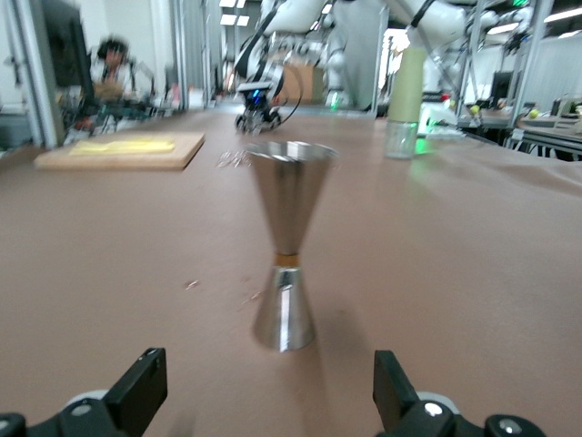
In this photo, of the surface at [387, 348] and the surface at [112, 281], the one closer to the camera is the surface at [387, 348].
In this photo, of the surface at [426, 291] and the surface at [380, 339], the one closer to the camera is the surface at [380, 339].
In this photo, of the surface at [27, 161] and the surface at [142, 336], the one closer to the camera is the surface at [142, 336].
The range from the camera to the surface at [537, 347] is 22.2 cm.
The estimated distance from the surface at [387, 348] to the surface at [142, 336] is 15.1 cm.
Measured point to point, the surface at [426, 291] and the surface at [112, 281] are 24.6 cm apart.
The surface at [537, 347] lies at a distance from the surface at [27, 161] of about 76.3 cm.
